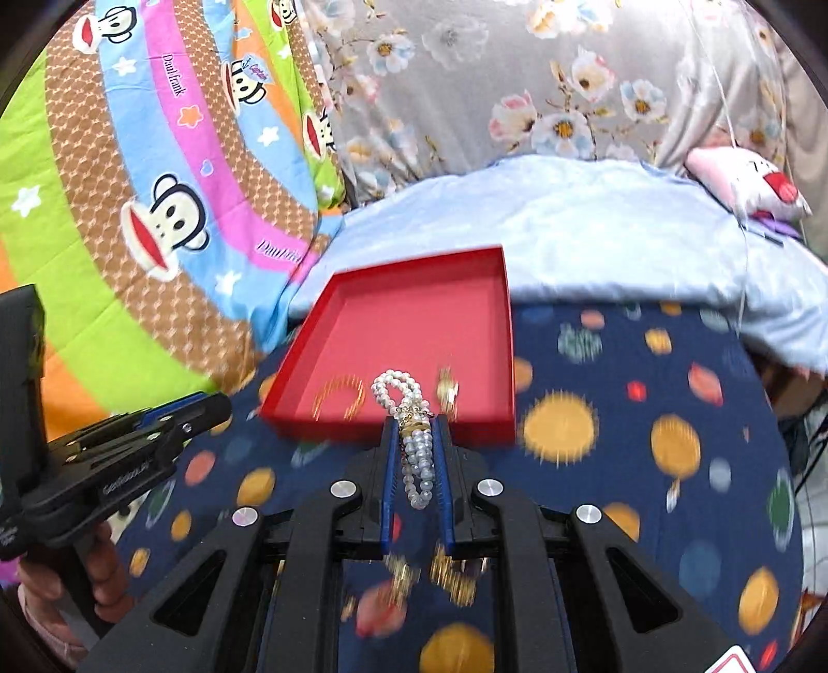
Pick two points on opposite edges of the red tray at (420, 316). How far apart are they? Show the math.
True size ≈ 25.0 cm
Edges: (287, 352), (512, 345)
Apparent size = sqrt((512 - 287)^2 + (352 - 345)^2) = 225 px
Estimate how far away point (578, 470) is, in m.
0.209
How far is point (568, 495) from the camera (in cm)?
19.6
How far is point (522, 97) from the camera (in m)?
0.758
